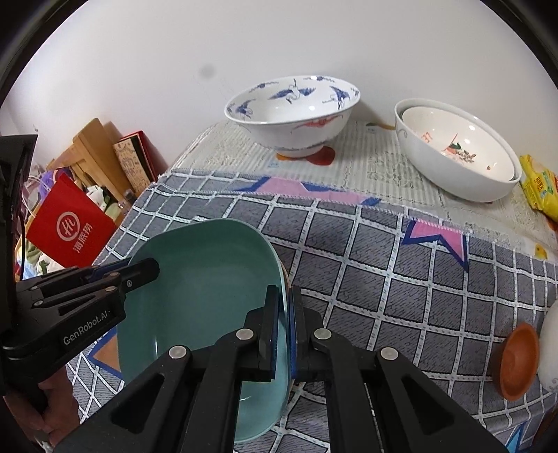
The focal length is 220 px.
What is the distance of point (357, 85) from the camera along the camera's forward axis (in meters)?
0.27

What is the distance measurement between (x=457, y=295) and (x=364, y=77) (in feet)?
1.07

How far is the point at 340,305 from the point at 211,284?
101 millimetres

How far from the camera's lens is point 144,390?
44 mm

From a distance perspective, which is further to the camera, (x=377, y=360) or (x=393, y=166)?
(x=393, y=166)

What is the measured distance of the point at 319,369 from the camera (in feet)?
0.20

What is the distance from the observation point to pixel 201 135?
0.38m

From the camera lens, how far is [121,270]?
0.395 feet

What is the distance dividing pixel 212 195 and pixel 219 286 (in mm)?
144

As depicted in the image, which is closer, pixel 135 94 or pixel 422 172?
pixel 422 172

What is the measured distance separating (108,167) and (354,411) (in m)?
0.83

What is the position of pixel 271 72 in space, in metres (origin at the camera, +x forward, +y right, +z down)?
(0.293, -0.022, -0.287)

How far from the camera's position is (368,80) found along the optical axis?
25.6 centimetres

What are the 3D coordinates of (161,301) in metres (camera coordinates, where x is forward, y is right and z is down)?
(0.152, -0.101, 0.053)

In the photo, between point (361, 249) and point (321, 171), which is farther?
point (321, 171)

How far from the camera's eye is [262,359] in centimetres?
6.6

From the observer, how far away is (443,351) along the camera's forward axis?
0.401 feet
